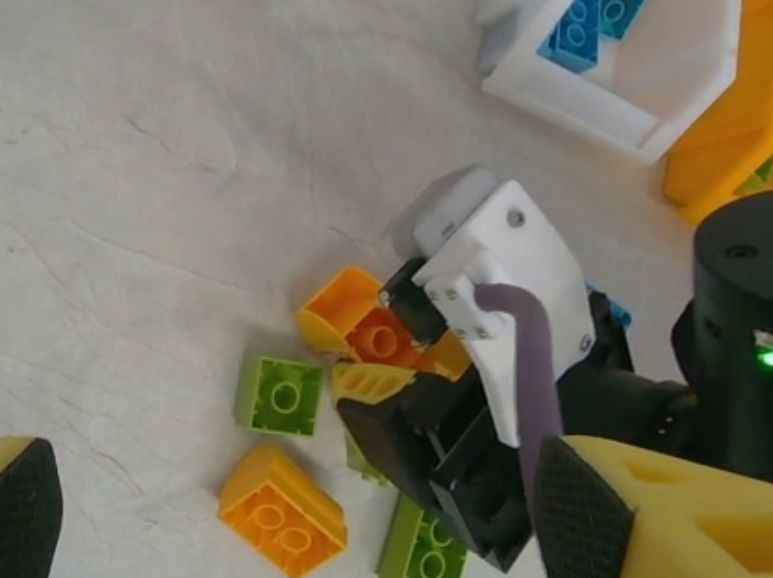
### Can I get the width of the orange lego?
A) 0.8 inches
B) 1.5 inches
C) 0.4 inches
B

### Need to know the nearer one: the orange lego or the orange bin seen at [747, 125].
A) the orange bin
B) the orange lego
B

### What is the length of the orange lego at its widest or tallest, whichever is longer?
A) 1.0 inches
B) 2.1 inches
B

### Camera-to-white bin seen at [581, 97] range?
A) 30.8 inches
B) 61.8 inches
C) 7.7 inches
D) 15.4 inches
D

